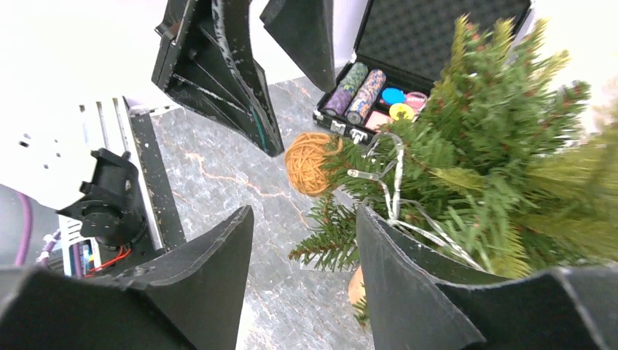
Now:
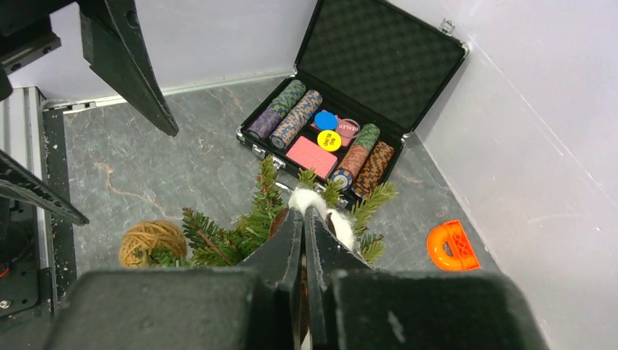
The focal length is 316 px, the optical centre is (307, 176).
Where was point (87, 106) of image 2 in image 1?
[167, 108]
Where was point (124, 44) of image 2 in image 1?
moved
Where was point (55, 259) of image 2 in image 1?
[164, 242]
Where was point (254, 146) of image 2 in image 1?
[334, 122]
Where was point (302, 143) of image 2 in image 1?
[376, 117]
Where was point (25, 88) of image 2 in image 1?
[115, 98]
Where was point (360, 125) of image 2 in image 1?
[427, 96]
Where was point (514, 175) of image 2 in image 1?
[608, 111]
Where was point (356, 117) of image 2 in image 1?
[421, 89]
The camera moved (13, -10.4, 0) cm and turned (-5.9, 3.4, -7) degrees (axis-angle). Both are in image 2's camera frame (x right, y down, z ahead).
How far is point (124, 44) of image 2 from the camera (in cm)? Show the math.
Same point in image 1: it moved, so can't triangulate
Depth ≈ 17.6 cm
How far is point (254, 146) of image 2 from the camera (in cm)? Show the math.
Same point in image 1: (334, 122)
Lens distortion: small
Without the rotation = (334, 122) rotated by (5.9, -3.4, 7) degrees = (324, 91)
Parallax in x = 324 − 254 = 70 px
Pixels from centre = 324 − 307 = 17 px
Depth = (focal length × move right − pixels from centre × move ahead) / parallax = (316 × 13 − 17 × 0) / 70 = (4108 − 0) / 70 = 4108 / 70 = 58.7 cm
